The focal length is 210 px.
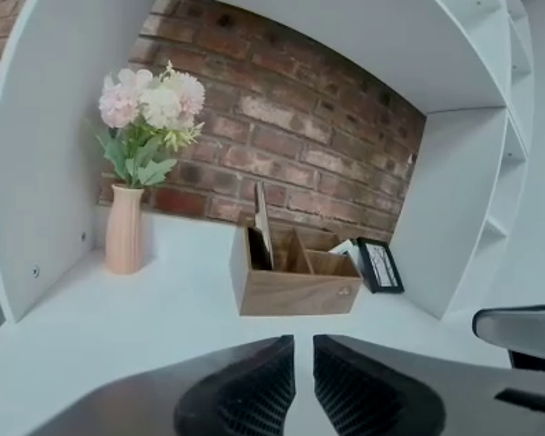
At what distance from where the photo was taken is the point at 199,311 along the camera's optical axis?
0.255m

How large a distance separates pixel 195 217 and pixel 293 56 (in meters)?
0.434

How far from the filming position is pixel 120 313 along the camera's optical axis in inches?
8.27

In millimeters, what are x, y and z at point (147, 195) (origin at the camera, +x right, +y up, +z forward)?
(-269, 51, 422)

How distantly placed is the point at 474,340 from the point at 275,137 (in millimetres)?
632

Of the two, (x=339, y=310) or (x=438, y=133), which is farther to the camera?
(x=438, y=133)

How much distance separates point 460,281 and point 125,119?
0.609 meters

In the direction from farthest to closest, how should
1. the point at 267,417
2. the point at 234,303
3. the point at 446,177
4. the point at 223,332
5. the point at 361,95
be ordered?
1. the point at 361,95
2. the point at 446,177
3. the point at 234,303
4. the point at 223,332
5. the point at 267,417

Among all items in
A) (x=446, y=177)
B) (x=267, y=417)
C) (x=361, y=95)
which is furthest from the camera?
(x=361, y=95)

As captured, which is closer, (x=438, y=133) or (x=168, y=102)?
(x=168, y=102)

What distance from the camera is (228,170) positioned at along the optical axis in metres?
0.455

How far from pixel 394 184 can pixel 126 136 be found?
2.218ft

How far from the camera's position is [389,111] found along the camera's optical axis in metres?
0.526

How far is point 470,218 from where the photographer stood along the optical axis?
328 millimetres

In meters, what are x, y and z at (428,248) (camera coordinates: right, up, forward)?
(0.376, -0.070, 0.413)

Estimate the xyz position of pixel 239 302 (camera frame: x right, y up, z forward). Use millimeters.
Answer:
(-48, -117, 275)

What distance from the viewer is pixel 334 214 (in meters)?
0.554

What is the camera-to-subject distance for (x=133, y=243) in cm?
29.1

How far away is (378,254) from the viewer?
499 mm

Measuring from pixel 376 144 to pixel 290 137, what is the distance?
267 mm

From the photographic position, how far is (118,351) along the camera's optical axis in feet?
0.524

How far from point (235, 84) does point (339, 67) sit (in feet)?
0.885

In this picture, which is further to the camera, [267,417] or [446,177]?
[446,177]
